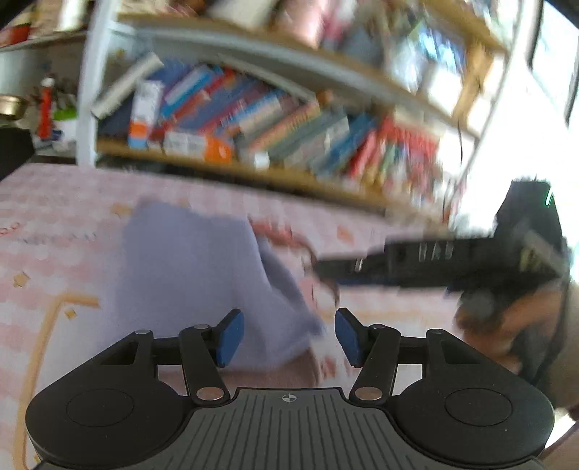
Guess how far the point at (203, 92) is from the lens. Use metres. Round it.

0.48 metres.

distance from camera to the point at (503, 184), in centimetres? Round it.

53 centimetres.

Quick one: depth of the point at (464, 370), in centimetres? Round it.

6 centimetres.

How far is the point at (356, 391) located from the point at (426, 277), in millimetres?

117 millimetres.

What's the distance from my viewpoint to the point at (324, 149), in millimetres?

614 millimetres.

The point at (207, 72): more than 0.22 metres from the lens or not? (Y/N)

Y.

